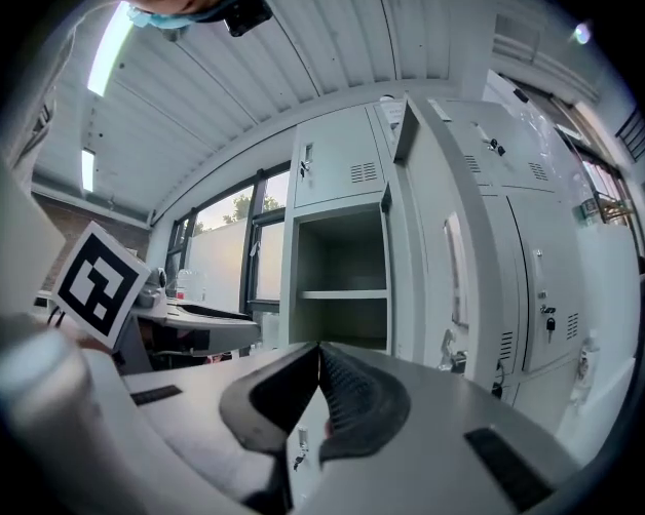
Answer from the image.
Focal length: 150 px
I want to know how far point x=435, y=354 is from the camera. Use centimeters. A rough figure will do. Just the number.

12

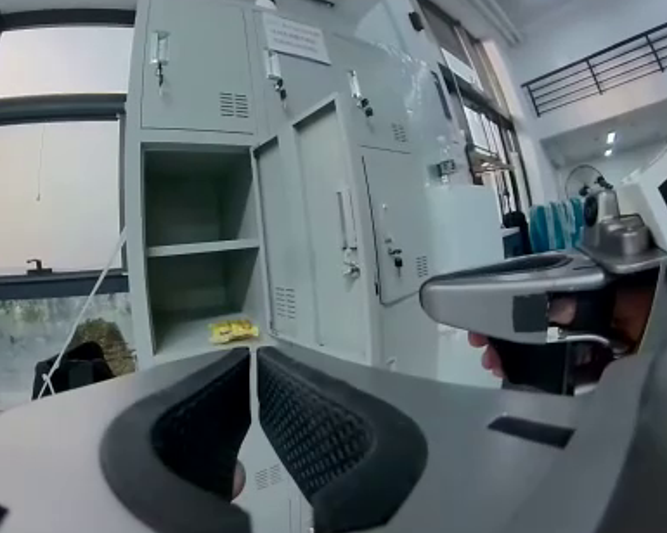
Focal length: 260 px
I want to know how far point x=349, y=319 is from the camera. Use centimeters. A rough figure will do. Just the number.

42

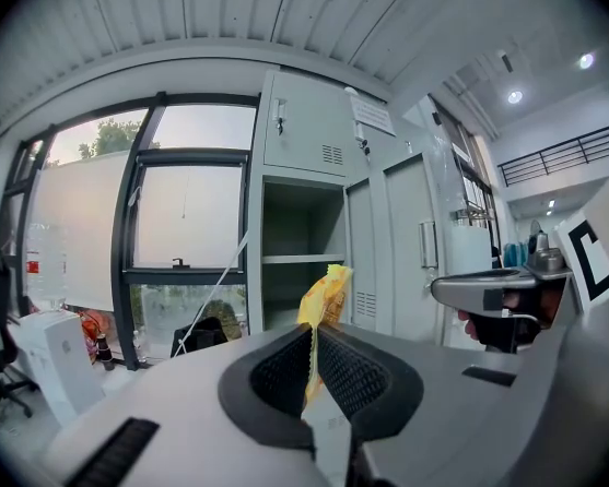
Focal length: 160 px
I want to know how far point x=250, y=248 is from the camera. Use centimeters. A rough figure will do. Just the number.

38

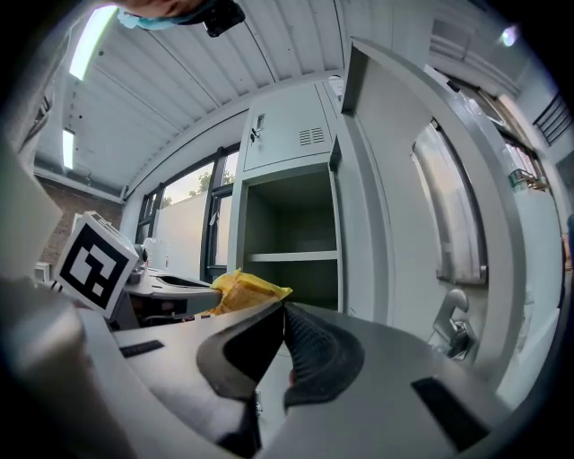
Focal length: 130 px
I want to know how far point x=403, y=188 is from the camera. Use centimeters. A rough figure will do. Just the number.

9

